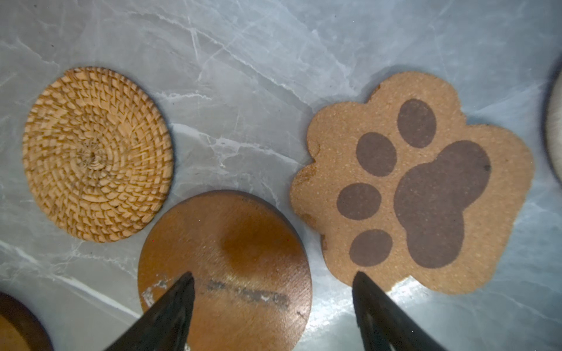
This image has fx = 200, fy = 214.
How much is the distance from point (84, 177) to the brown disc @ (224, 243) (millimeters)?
105
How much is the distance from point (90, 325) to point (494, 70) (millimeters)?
300
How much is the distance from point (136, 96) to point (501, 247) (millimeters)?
227
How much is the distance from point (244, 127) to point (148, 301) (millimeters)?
120
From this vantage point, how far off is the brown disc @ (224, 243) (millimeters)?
119
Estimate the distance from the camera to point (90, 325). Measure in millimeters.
143
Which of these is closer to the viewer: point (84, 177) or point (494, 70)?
point (494, 70)
